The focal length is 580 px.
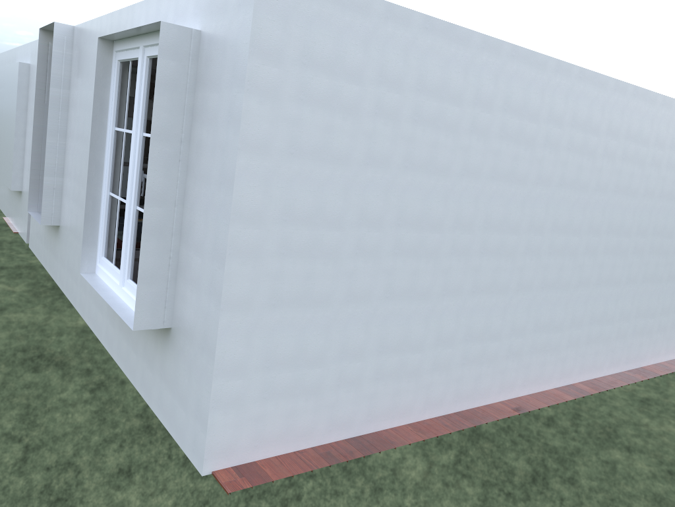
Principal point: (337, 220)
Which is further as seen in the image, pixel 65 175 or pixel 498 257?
pixel 65 175

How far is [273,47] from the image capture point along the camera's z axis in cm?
330

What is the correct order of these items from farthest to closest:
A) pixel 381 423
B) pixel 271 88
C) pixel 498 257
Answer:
1. pixel 498 257
2. pixel 381 423
3. pixel 271 88

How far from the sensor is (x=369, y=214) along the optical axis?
3.93 m

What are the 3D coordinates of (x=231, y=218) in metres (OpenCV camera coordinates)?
(-0.61, -0.02, 3.34)

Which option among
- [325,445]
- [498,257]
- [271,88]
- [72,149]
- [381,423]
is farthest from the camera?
[72,149]

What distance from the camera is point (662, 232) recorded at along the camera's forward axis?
254 inches

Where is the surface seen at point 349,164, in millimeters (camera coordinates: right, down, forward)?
(74, -361, 3757)

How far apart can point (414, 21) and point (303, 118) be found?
1065 millimetres

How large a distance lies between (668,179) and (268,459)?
5167 millimetres

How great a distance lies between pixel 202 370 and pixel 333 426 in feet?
3.58

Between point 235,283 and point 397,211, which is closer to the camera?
point 235,283

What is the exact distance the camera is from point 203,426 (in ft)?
11.6

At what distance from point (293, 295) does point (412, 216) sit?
1.07 metres

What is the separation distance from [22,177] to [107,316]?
5179mm

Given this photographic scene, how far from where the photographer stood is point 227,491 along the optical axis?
3395mm

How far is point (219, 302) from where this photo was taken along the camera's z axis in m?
3.42

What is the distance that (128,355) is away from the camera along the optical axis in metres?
4.73

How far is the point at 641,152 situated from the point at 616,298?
1526mm

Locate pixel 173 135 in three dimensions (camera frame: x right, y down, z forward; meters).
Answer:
(-1.06, -0.55, 3.77)

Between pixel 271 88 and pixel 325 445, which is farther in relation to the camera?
pixel 325 445

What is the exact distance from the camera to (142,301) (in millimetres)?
3842

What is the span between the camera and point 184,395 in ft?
12.4
